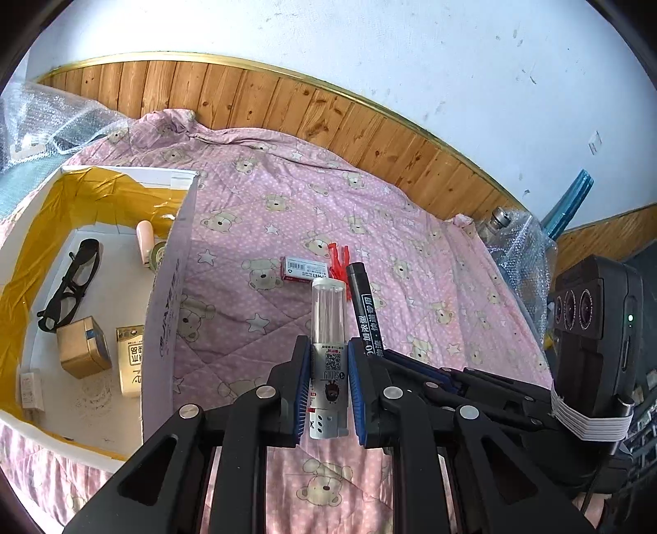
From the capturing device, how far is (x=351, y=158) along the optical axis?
0.620m

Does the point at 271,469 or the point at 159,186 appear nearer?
the point at 271,469

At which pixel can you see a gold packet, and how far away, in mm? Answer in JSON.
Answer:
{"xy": [132, 362], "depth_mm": 185}

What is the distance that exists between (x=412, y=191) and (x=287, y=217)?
1.444 feet

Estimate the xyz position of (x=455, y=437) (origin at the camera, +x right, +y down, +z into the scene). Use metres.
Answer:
(0.039, 0.050, 0.060)

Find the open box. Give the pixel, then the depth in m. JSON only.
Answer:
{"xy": [164, 312], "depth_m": 0.185}

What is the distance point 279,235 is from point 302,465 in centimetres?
34.5

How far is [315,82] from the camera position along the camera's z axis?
1.501 feet

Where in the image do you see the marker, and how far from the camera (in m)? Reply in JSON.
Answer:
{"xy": [366, 308], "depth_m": 0.162}

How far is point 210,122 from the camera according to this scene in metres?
0.499

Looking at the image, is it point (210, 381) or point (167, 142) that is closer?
point (210, 381)

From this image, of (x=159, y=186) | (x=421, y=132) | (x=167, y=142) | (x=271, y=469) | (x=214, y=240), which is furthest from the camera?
(x=421, y=132)

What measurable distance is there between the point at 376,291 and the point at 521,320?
0.524 m

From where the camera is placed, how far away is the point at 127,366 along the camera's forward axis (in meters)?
0.180

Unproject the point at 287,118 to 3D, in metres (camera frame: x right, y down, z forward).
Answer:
(-0.101, -0.390, 0.524)

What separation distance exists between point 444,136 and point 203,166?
2.006 feet

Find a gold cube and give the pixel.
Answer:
(84, 347)

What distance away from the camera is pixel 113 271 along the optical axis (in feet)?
0.805

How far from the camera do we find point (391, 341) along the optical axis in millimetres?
372

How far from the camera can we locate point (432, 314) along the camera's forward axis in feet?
1.496

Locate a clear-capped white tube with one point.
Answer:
(327,329)

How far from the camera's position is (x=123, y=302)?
0.767ft
